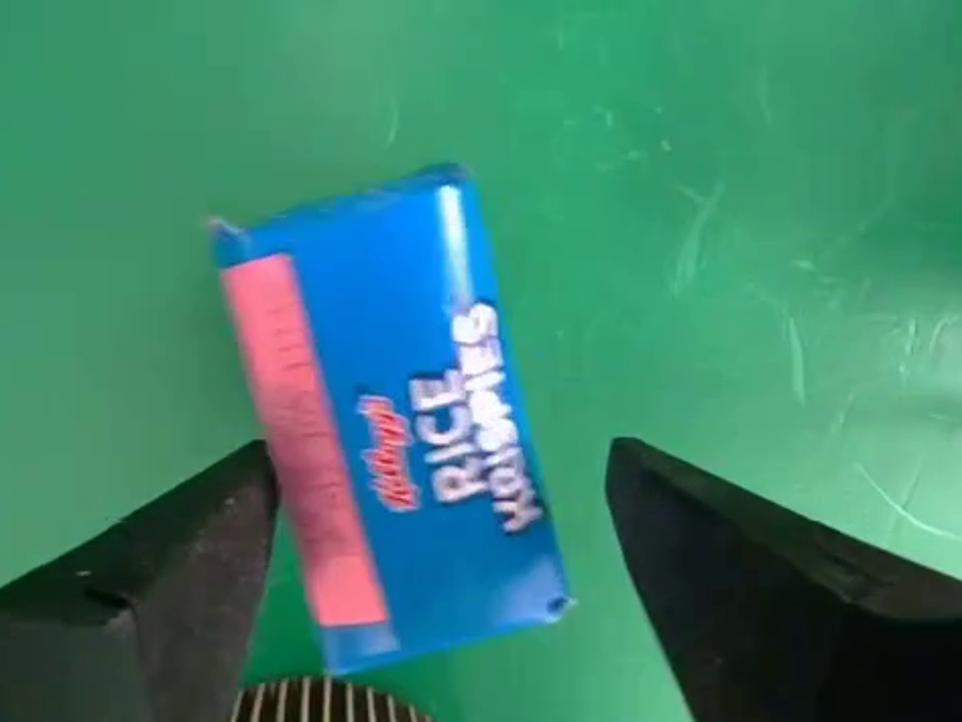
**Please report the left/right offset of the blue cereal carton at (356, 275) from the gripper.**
Left: 1.6cm.

